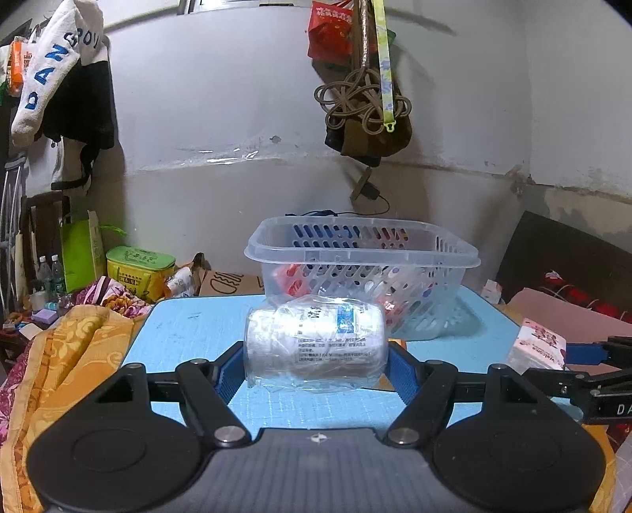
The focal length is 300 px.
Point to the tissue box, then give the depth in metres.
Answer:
[537, 347], 0.163 metres

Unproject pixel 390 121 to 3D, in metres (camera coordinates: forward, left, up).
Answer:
(0.711, -0.206, 0.439)

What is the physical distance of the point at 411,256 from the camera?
30.3 centimetres

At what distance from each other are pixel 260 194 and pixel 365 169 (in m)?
0.405

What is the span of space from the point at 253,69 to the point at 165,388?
1.140 m

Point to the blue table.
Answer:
[190,336]

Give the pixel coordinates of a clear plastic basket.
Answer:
(362, 268)

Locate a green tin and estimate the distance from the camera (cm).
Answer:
(141, 263), 95.1 cm

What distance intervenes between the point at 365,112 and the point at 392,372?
82.6cm

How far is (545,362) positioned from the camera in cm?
15.1

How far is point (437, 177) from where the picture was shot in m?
1.082

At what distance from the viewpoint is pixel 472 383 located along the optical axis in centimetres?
8.7

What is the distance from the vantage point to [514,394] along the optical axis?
0.075m

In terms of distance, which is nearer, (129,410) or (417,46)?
(129,410)

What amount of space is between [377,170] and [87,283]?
1.173 m

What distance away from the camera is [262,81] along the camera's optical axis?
0.887m

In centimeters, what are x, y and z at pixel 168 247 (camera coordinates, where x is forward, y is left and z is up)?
(106.9, 58.9, 13.1)

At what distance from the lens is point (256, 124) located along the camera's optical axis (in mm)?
947

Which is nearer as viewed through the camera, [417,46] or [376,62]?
[376,62]

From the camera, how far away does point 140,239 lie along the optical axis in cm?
103.8

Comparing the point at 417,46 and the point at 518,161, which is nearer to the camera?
the point at 417,46
